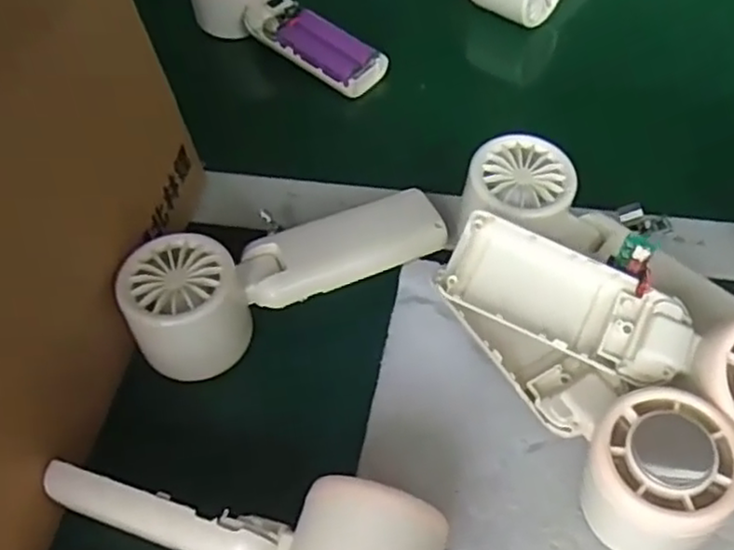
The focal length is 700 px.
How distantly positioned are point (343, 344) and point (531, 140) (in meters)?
0.148

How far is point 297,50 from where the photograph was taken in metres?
0.488

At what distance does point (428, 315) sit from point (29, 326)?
18.0 centimetres

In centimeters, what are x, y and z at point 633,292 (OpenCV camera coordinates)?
(11.8, 0.8, 30.3)

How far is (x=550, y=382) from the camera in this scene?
0.311 meters

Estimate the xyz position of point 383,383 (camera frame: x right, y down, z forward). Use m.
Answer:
(0.008, 0.053, 0.339)

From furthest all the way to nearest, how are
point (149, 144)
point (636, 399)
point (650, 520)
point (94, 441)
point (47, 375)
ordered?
1. point (149, 144)
2. point (94, 441)
3. point (47, 375)
4. point (636, 399)
5. point (650, 520)

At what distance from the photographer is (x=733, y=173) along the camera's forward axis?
37.7 centimetres

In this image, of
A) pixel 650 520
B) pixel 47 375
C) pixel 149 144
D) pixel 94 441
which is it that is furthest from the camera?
pixel 149 144

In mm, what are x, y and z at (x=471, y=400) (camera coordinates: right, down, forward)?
(50, 60, 331)

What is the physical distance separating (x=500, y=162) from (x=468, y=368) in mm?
107

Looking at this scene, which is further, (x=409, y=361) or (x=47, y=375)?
(x=409, y=361)

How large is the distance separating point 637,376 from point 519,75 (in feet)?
1.024

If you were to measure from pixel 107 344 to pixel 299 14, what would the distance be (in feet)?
0.939

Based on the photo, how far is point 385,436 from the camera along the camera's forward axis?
0.324 m

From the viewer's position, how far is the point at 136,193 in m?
0.352

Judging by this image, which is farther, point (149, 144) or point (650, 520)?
point (149, 144)

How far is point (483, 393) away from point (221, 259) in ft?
0.465

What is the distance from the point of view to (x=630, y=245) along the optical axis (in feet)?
1.024

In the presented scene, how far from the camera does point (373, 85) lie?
48.8cm

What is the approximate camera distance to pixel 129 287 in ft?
1.088

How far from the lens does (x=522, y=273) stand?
12.19 inches
